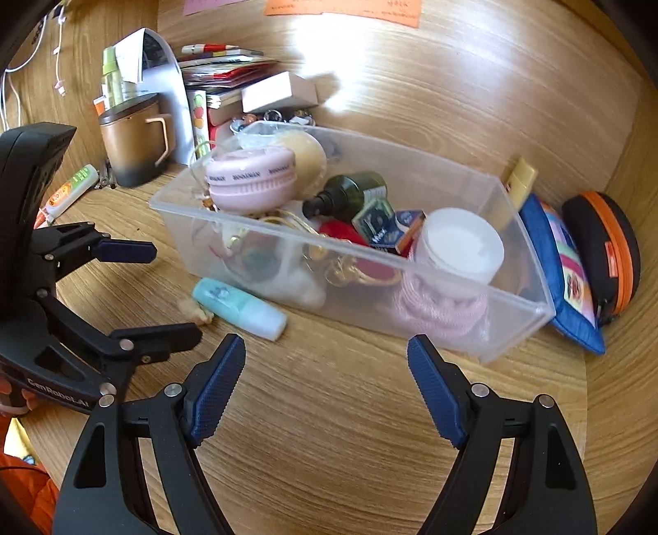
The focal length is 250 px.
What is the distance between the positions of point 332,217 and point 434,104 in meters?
0.202

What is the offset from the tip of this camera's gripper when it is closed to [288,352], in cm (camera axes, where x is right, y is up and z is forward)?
(-2.4, -1.3, 2.5)

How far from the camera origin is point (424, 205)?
239 millimetres

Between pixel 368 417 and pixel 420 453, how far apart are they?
0.139ft

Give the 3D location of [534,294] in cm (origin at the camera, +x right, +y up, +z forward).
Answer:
(12.6, -1.2, 11.5)

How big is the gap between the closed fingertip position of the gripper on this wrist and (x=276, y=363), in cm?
4.1

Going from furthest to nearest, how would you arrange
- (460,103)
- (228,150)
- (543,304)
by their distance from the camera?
(460,103)
(228,150)
(543,304)

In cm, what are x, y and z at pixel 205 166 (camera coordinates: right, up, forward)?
(-9.1, 8.2, 16.5)

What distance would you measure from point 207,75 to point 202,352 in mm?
277

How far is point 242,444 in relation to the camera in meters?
0.114

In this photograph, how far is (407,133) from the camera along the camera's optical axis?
271mm

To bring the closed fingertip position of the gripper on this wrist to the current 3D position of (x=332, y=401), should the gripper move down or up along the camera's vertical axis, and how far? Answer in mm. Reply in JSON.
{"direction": "down", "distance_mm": 38}

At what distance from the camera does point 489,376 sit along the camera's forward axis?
0.152 meters

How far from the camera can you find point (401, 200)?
242mm

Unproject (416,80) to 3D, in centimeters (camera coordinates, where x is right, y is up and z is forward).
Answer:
(10.6, 22.5, 21.8)

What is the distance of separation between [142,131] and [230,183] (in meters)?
0.217

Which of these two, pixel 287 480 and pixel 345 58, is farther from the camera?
pixel 345 58

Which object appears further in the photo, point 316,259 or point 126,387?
point 316,259

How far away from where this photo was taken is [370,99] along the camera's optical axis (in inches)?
10.14

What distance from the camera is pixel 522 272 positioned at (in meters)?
0.134

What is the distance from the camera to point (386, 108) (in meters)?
0.259

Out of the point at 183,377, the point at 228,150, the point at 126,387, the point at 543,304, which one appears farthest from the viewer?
the point at 228,150

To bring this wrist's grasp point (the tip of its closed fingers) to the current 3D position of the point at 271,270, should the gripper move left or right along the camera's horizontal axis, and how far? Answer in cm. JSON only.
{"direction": "left", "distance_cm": 3.3}

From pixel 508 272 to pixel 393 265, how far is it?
11.0 cm

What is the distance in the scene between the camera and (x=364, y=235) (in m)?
0.187

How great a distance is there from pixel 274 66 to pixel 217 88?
0.307 feet

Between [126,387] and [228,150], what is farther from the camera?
[228,150]
